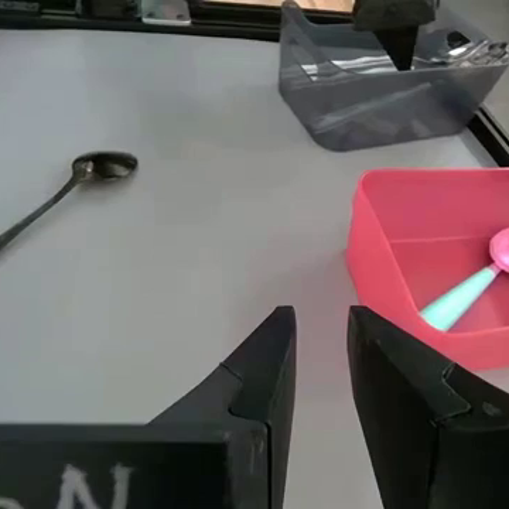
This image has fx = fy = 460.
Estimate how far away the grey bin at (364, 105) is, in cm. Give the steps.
True size: about 20.5 cm
Opposite edges: (279, 75), (495, 83)
Size in the image = sqrt((495 - 279)^2 + (83 - 75)^2) = 216 px
Distance from the camera = focal length * true size / size in the image = 460 * 20.5 / 216 = 43.7 cm
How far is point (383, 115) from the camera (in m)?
0.420
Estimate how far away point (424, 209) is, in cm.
33.3
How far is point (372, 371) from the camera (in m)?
0.086
